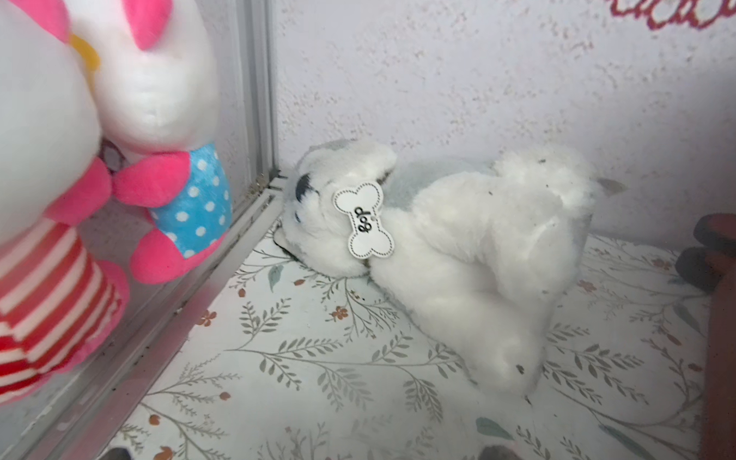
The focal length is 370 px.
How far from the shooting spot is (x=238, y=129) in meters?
0.417

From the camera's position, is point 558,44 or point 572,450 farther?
point 558,44

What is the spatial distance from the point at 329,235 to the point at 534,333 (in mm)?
149

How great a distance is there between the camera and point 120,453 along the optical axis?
8.0 cm

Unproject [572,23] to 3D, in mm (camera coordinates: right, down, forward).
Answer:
(178, -172, 371)

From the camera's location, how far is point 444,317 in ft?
0.838

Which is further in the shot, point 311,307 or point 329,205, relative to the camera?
point 311,307

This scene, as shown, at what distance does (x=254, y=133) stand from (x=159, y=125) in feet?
0.824

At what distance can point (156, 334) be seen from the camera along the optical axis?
0.252 meters

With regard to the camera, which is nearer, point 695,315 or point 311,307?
point 311,307

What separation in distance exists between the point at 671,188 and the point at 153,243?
1.611 ft

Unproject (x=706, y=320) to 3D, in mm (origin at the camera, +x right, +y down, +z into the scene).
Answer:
(263, 69, 325)

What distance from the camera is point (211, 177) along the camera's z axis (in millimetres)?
259

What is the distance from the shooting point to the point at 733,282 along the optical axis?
0.324 metres

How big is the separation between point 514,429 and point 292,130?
1.311ft

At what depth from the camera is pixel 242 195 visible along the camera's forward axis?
1.380ft

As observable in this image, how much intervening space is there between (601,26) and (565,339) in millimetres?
261

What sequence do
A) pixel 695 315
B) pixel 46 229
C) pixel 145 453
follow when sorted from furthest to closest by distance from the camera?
pixel 695 315, pixel 145 453, pixel 46 229

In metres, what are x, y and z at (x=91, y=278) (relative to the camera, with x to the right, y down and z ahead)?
(-0.146, 0.024, 0.173)

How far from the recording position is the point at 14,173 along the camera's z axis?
0.121m

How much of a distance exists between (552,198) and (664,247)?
1.063ft

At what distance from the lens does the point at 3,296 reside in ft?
0.431

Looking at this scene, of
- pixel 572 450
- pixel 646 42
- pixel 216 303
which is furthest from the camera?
pixel 646 42
